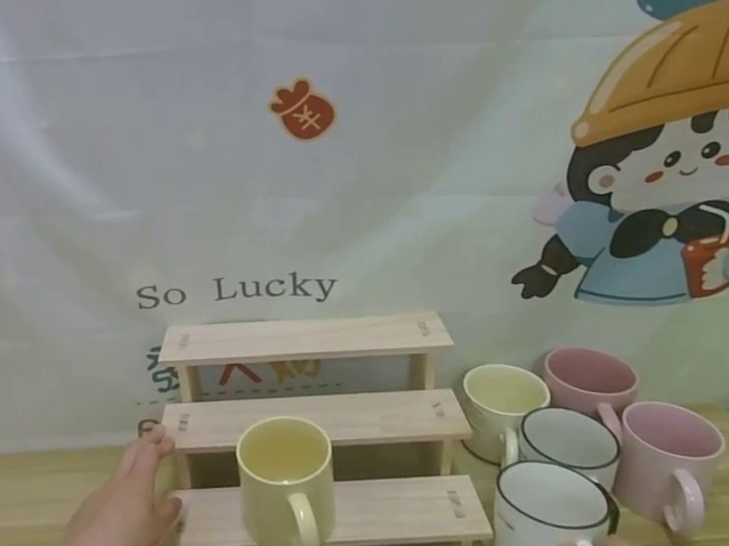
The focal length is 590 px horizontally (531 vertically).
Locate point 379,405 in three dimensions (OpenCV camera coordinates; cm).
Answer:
(1.2, 14.8, 62.1)

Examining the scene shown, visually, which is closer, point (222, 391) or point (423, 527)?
point (423, 527)

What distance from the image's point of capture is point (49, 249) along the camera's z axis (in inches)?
21.22

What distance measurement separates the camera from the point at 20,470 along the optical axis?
2.159 feet

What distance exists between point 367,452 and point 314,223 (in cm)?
34.1

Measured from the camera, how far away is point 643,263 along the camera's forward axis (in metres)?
0.668

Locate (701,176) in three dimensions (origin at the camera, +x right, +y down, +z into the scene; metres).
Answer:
(0.316, -0.106, 0.617)

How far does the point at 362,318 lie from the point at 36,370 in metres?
0.368

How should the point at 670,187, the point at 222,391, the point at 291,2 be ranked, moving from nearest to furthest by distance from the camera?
the point at 291,2, the point at 670,187, the point at 222,391

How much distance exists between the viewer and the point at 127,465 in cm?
49.8

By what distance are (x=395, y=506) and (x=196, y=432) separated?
0.653ft

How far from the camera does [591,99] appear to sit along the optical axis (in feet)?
1.803

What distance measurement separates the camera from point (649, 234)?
0.649 m

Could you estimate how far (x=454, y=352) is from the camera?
70.9 centimetres

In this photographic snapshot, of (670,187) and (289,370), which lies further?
(289,370)

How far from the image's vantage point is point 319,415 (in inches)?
23.74

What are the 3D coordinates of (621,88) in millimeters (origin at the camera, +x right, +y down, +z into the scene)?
(220, -180, 543)

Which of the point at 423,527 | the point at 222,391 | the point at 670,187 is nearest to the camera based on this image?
the point at 423,527

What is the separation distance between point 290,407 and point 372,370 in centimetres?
12.2

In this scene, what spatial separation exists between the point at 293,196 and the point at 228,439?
0.879ft

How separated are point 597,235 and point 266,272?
0.335m

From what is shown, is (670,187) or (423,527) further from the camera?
(670,187)

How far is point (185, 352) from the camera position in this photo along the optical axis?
59.1cm
